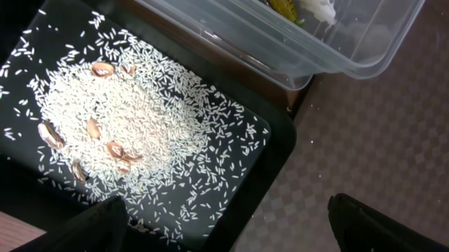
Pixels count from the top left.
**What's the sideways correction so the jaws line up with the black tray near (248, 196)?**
right by 24 millimetres

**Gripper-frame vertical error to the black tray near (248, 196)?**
down by 96 millimetres

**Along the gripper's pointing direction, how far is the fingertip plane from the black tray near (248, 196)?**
around 109 millimetres

